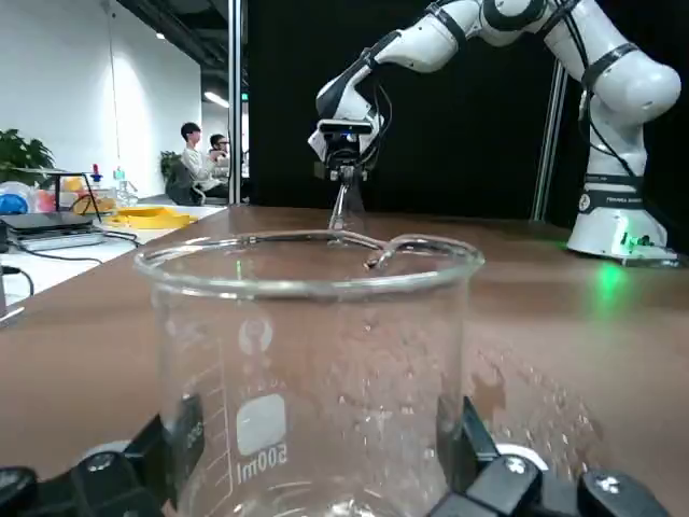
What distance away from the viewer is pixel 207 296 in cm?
12.0

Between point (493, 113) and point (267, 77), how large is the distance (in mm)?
824

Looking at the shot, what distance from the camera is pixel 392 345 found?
0.13 meters

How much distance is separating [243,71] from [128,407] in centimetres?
140.3

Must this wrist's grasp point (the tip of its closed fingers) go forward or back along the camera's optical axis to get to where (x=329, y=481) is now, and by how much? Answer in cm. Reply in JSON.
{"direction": "back", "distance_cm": 2.3}

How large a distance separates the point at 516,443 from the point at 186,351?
0.797 ft

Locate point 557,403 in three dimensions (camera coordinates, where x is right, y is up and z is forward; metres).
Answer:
(0.168, -0.111, 0.331)

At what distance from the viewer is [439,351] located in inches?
5.50

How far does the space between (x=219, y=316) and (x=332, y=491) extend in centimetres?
6.7

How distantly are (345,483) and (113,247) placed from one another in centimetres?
79.7

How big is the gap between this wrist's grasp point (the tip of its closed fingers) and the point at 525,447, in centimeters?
18.6

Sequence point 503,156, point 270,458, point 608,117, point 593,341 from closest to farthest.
point 270,458, point 593,341, point 608,117, point 503,156

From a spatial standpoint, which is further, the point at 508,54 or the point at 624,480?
the point at 508,54

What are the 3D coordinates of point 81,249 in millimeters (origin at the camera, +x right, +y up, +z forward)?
(-489, 28, 764)

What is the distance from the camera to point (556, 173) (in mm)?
1545

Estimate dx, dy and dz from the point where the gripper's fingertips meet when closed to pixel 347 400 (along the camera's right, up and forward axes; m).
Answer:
(0.008, 0.009, -0.027)

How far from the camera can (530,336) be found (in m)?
0.46

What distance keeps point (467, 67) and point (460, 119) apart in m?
0.18

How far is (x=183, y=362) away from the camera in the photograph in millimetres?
127

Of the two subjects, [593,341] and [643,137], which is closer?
[593,341]

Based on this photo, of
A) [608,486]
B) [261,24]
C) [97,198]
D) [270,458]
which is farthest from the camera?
[261,24]

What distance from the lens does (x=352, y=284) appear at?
4.72 inches

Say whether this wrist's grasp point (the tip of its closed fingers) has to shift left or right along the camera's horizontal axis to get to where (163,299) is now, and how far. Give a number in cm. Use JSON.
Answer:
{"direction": "left", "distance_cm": 4.7}

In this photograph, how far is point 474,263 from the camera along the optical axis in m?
0.17

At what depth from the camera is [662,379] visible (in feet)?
1.25

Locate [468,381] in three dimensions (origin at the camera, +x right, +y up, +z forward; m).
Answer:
(0.105, -0.101, 0.358)

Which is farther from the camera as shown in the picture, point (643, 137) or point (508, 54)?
point (508, 54)
